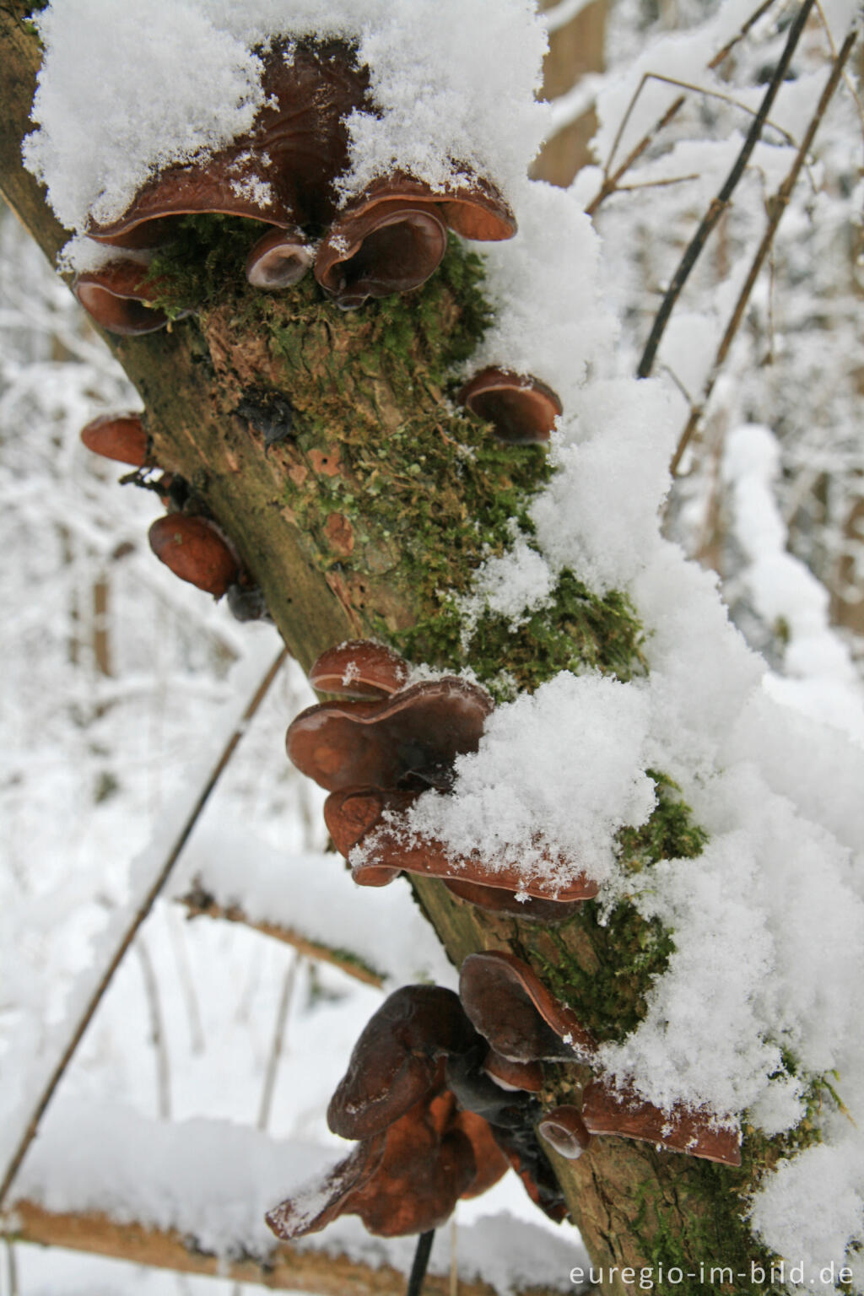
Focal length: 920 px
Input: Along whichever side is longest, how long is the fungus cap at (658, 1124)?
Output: ~0.044 m
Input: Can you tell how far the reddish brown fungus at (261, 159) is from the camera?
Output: ~0.267 m
